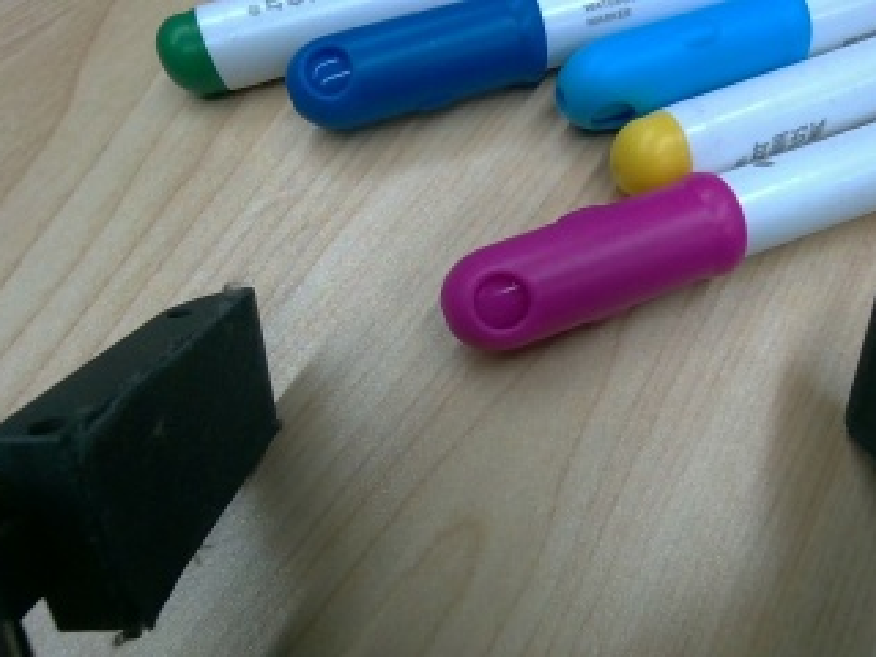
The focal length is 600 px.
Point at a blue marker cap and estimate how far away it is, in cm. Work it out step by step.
Pixel: (379, 72)
Endpoints: (292, 94), (544, 31)
Apparent size = √((544 - 292)² + (94 - 31)²) = 260 px
Physical size ≈ 4.7 cm
Depth = focal length · physical size / apparent size = 600 · 4.7 / 260 = 10.8 cm
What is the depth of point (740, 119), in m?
0.101
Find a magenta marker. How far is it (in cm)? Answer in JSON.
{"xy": [628, 250], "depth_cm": 8.9}
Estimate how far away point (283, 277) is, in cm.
10.4
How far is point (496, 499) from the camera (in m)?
0.090
